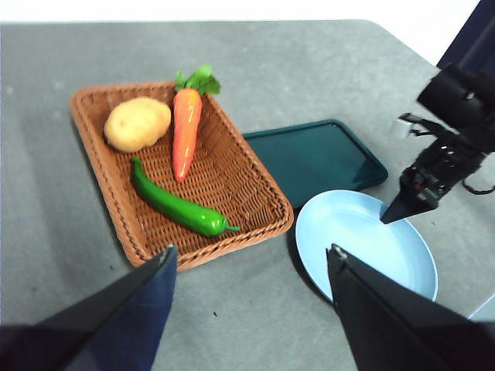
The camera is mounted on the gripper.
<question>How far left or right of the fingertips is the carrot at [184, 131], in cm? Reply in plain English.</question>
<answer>The side offset from the fingertips to the carrot at [184, 131] works out to 9.4 centimeters to the left.</answer>
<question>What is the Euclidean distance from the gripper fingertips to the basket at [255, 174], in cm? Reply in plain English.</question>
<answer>Measured at the fingertips, my distance to the basket at [255, 174] is 32.2 centimeters.</answer>
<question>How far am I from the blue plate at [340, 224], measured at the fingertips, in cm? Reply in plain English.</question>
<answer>The gap from the gripper tips to the blue plate at [340, 224] is around 39.8 centimeters.</answer>
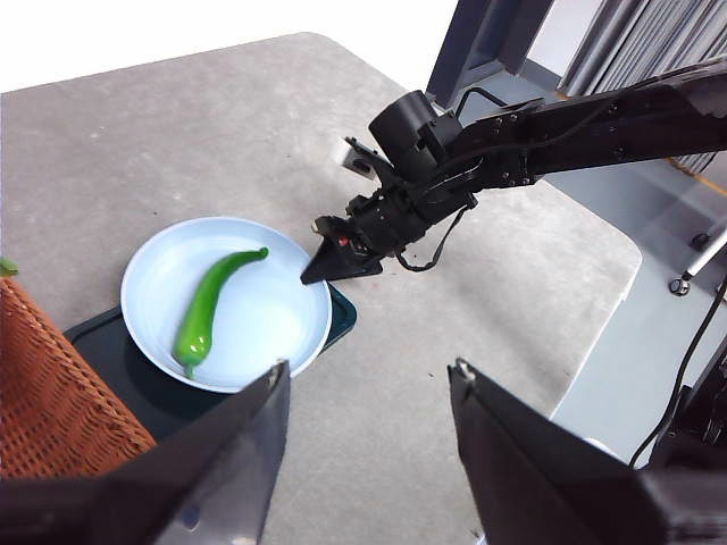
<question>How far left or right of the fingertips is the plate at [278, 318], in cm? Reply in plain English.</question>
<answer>The side offset from the fingertips to the plate works out to 10.0 centimeters to the left.</answer>
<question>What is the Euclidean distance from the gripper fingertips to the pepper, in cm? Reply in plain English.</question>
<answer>Measured at the fingertips, my distance to the pepper is 42.6 centimeters.</answer>
